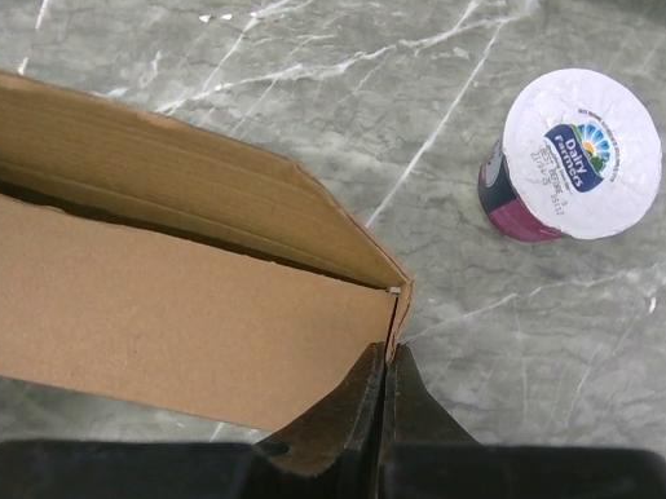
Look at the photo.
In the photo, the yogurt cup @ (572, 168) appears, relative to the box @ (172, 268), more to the right.
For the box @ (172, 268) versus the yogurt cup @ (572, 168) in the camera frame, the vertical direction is down.
